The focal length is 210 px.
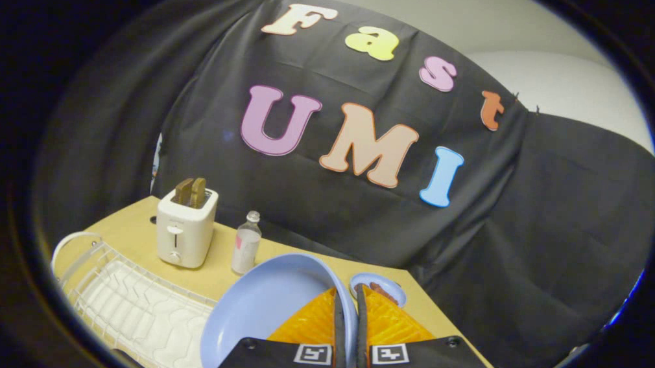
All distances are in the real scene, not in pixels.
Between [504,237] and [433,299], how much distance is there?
59.4 cm

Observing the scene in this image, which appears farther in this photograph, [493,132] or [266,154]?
[493,132]

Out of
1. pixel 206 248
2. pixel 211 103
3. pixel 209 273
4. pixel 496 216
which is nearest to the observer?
pixel 209 273

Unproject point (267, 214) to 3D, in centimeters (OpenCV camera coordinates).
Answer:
(-26.1, 14.6, 88.3)

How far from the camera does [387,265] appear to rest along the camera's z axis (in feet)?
3.021

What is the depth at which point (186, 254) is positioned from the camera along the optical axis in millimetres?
400

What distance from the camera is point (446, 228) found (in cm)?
94.0

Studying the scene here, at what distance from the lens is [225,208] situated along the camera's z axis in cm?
85.9

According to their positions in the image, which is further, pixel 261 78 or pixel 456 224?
pixel 456 224

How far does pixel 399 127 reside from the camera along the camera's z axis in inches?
34.86

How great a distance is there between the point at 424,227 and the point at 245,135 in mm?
940

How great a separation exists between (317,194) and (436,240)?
660mm

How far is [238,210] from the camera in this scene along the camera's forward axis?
0.869m

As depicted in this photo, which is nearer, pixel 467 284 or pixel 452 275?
pixel 467 284

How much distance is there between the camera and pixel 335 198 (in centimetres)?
89.6

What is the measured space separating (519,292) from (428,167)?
87.3cm

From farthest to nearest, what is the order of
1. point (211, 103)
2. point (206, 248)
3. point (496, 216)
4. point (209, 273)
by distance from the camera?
point (496, 216) → point (211, 103) → point (206, 248) → point (209, 273)

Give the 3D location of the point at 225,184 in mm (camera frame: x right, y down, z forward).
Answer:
(-443, -5, 846)

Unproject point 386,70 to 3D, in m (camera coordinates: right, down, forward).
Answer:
(0.251, -0.624, 0.836)

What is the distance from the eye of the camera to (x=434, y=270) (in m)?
0.939

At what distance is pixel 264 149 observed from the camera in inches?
33.19

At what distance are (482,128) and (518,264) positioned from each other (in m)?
0.876

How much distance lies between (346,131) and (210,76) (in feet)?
2.375
